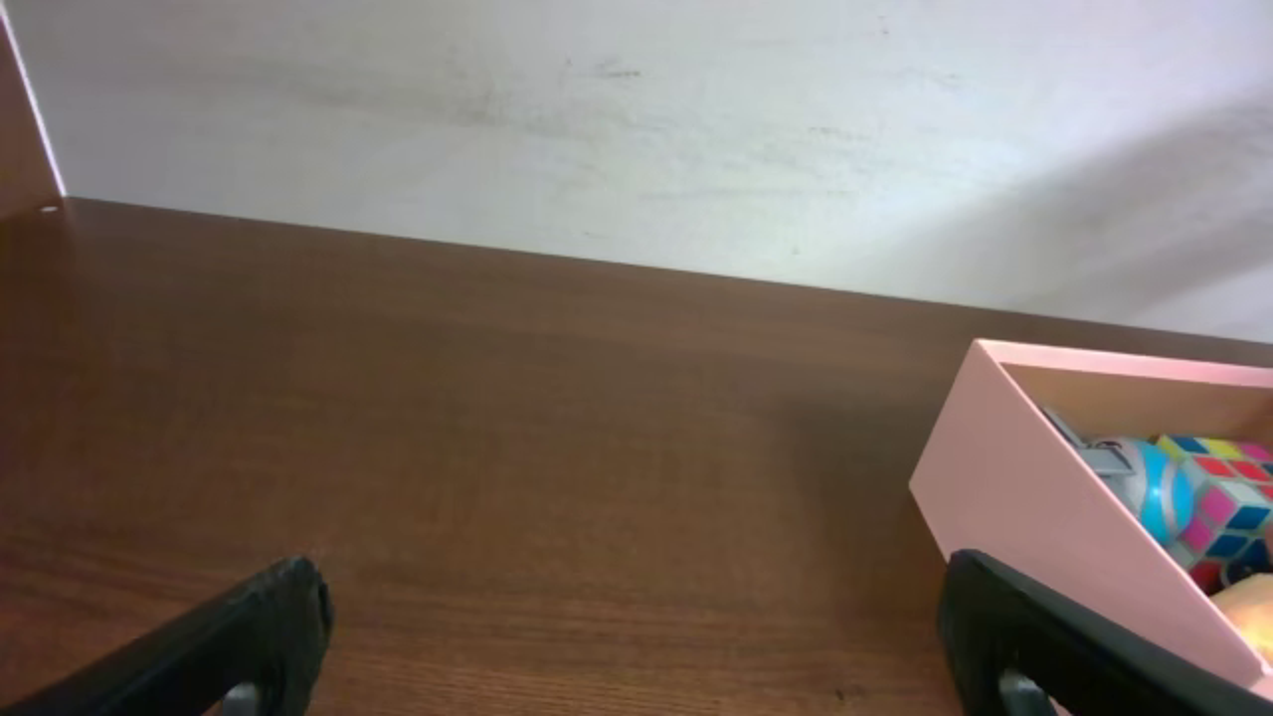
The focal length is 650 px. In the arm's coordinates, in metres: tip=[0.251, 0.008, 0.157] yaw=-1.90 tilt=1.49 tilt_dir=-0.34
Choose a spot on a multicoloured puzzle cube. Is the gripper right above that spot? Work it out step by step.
Multicoloured puzzle cube: at (1222, 547)
Going straight down, the gripper lands: below the picture
Gap right in the picture ≈ 0.307 m
Gap up in the picture ≈ 0.161 m
Picture right, in the arm's axes = (cos(yaw), sin(yaw)) = (cos(-1.90), sin(-1.90)) = (-0.323, -0.946)
Picture up, in the arm's axes = (-sin(yaw), cos(yaw)) = (0.946, -0.323)
Move = gap right * picture right + gap up * picture up = 0.307 * (-0.323, -0.946) + 0.161 * (0.946, -0.323) = (0.053, -0.342) m
New position = tip + move = (0.251, 0.008) + (0.053, -0.342) = (0.304, -0.334) m
Distance to move = sqrt(0.053^2 + (-0.342)^2) = 0.346 m
Lined up (within 0.02 m)? 0.346 >= 0.02, so no
